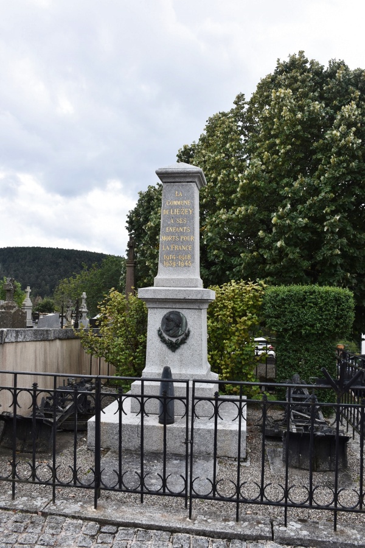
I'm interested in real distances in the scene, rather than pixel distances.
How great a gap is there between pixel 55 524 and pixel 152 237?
13.7m

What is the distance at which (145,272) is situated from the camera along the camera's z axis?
18.4 meters

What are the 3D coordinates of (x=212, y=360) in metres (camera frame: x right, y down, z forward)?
(0.57, 1.66, 8.19)

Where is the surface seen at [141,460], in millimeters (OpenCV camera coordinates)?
(-355, 1607, 3693)

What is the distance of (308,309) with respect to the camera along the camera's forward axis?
8312 millimetres

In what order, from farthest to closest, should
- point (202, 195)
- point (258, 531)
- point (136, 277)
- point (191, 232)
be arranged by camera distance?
point (136, 277), point (202, 195), point (191, 232), point (258, 531)

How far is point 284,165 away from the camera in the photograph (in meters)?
13.2

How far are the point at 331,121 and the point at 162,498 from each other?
42.0 ft

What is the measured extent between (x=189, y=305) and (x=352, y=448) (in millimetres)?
2980

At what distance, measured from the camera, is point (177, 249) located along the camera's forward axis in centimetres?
645

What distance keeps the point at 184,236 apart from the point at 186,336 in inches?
59.9

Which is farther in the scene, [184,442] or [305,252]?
[305,252]

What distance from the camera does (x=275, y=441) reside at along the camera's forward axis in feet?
19.7

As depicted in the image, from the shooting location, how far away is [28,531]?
3438 mm

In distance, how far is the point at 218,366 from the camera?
820 cm

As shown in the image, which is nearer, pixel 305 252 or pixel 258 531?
pixel 258 531

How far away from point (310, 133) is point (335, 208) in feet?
9.26

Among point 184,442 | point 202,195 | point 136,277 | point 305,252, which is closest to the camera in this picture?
point 184,442

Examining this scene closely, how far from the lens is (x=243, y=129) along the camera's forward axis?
16422mm

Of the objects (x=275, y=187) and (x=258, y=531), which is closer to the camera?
(x=258, y=531)

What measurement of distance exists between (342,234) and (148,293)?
8117 millimetres

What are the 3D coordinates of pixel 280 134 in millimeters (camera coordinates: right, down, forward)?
(3019, -4290, 13125)

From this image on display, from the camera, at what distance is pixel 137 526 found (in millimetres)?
3500
